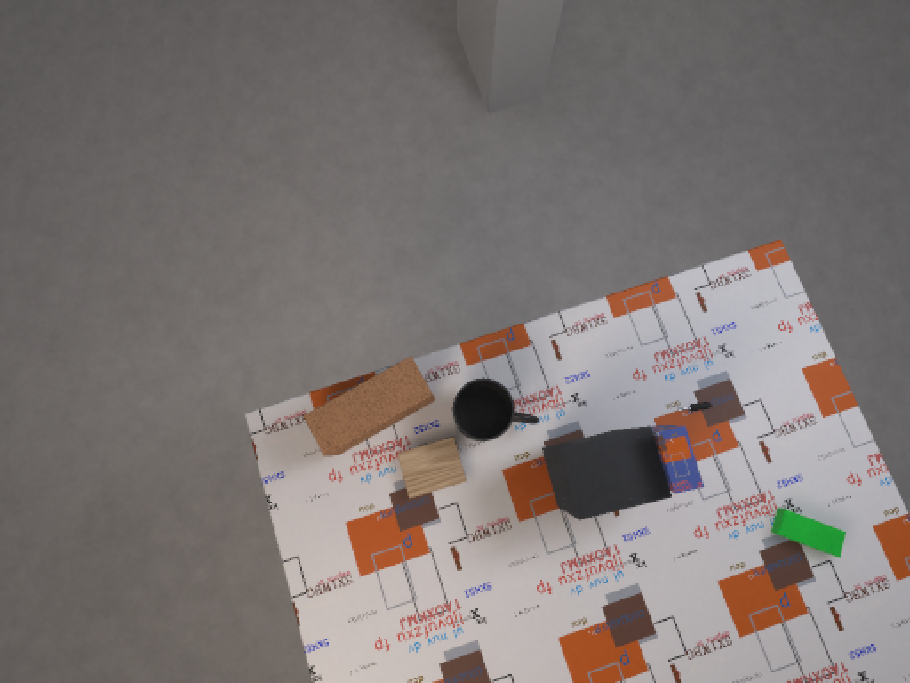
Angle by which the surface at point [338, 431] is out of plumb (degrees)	90
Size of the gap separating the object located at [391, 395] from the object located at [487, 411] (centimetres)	2.8
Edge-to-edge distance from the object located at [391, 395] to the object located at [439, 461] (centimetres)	3.8
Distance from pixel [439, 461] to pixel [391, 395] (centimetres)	12.6
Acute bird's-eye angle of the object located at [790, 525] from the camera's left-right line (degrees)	21
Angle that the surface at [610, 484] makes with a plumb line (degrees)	90
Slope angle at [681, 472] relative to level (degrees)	11
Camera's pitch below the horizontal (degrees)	79
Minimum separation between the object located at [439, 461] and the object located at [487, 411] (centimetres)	1.1
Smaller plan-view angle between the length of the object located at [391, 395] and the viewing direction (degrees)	64
